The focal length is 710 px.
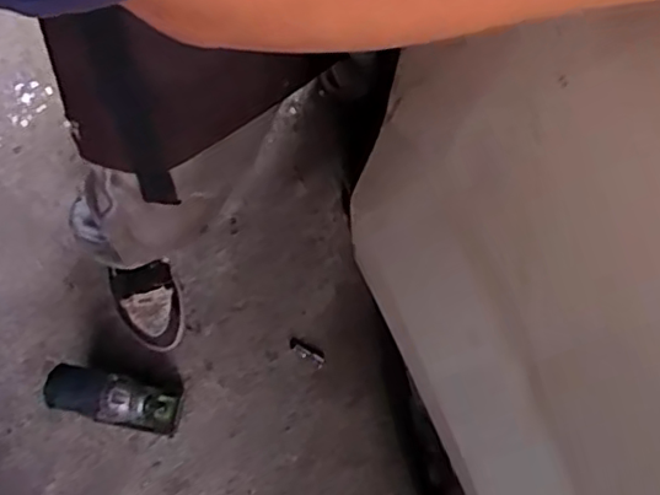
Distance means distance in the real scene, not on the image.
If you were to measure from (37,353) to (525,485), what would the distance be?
3.175 feet

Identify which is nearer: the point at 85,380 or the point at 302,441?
the point at 85,380

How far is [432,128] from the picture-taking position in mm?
432

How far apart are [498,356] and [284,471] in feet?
2.614

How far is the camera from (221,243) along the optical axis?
1217 millimetres

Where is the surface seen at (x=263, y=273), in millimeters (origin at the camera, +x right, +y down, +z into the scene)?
(-110, 44, 1192)

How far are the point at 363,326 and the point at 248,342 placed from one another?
0.620 feet

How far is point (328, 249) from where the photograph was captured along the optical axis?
120.1cm

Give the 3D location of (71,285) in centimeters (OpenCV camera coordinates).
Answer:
(-42.1, 6.4, 117.7)

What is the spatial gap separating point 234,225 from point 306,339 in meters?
0.238

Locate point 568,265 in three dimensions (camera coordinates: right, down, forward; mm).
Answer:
(112, 9, 329)

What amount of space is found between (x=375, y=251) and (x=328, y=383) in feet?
2.227

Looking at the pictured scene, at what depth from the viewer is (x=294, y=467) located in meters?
1.100

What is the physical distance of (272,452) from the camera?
3.626 feet

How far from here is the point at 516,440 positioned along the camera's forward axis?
37.0 cm

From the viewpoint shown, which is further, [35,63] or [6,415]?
[35,63]

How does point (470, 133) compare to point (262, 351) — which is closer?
point (470, 133)

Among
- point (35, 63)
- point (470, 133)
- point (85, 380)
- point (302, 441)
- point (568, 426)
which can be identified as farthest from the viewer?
point (35, 63)

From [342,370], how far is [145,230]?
504 millimetres

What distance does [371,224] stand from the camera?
1.641 ft

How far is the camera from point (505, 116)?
368 mm

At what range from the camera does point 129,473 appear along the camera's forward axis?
112.1 cm

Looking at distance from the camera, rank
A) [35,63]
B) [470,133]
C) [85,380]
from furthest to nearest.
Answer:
1. [35,63]
2. [85,380]
3. [470,133]
